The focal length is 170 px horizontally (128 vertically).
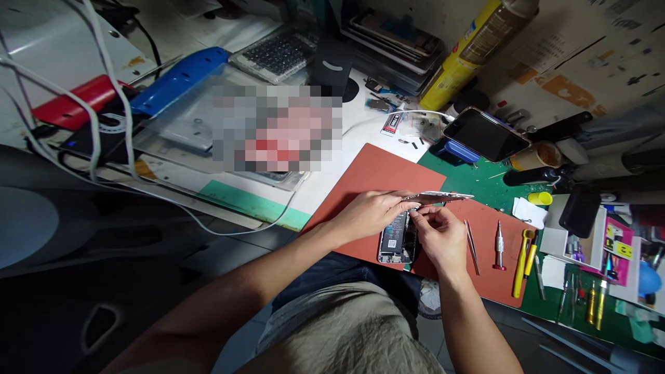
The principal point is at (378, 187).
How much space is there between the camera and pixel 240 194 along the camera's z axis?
0.261 meters

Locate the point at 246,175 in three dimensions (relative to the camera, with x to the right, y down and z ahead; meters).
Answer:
(-0.197, -0.024, 0.247)

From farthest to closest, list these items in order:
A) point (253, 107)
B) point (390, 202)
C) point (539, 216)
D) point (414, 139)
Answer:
1. point (539, 216)
2. point (414, 139)
3. point (253, 107)
4. point (390, 202)

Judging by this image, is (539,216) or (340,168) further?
(539,216)

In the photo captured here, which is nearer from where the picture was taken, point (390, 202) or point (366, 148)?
point (390, 202)

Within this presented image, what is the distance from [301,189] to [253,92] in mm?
201

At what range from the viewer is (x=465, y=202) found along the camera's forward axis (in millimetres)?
351

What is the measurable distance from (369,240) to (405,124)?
0.316 metres

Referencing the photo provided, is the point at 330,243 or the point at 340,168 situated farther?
the point at 340,168

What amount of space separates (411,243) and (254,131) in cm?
34.9

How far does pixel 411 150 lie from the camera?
34.7 centimetres

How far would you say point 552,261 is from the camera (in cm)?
38.4

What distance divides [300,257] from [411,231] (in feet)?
0.604

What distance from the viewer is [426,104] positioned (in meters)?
0.365

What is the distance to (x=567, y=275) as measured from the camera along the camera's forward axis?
39.1 cm

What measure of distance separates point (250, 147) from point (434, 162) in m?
0.327

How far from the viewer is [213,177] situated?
254 millimetres

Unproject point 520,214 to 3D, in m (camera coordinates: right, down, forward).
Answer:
(0.324, 0.082, 0.380)

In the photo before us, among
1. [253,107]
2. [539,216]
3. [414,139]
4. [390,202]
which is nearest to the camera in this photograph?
[390,202]

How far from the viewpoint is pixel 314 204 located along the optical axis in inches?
11.10

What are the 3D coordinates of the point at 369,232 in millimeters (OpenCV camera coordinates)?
(-13, 82, 227)

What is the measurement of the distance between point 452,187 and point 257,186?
36.6cm

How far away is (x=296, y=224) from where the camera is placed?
26.9cm
